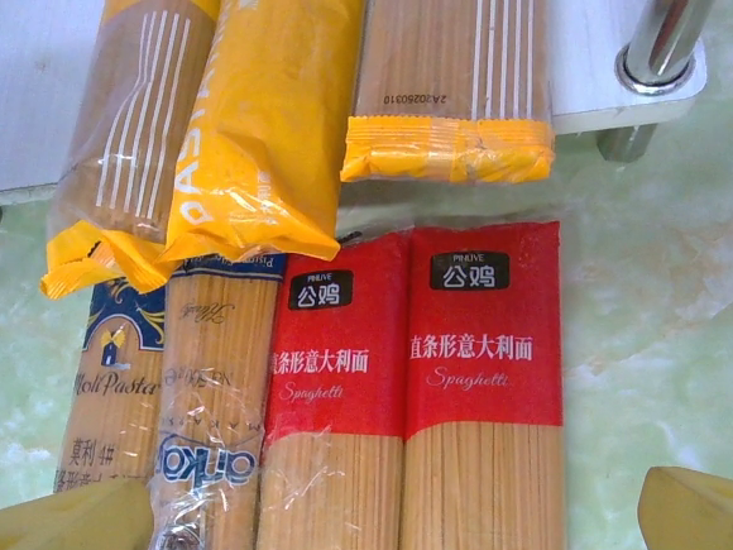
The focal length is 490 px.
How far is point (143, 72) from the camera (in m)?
0.24
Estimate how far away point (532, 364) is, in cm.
23.3
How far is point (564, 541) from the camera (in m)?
0.22
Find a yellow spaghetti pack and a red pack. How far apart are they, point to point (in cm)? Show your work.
Yellow spaghetti pack: pixel (257, 189), depth: about 19.9 cm
Red pack: pixel (484, 285), depth: about 24.5 cm
Difference across the image: about 10.8 cm
Depth difference = 24.5 - 19.9 = 4.6 cm
Distance = sqrt(difference across the image^2 + depth difference^2) = sqrt(10.8^2 + 4.6^2) = 11.7 cm
